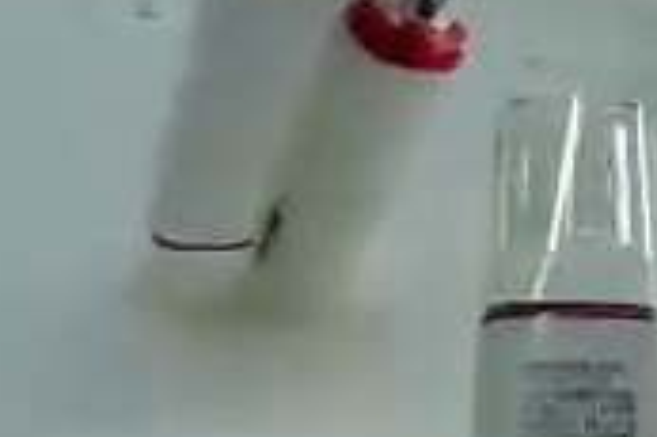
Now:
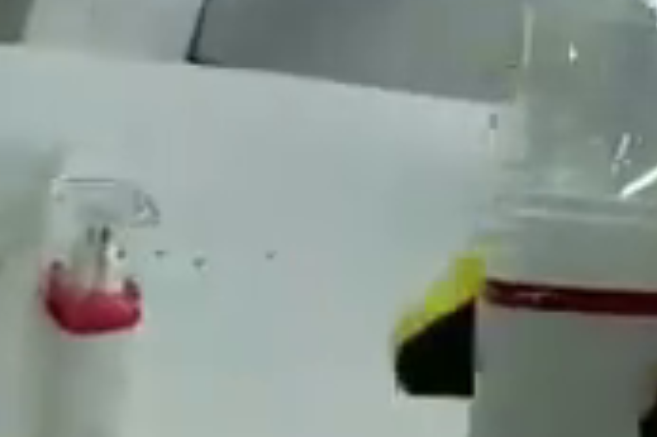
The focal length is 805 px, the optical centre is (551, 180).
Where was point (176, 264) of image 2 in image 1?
hidden
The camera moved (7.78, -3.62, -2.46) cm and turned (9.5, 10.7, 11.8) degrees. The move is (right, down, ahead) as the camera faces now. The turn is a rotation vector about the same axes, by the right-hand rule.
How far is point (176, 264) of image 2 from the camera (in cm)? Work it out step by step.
Match in image 1: hidden, so can't triangulate
Estimated depth: about 56.6 cm
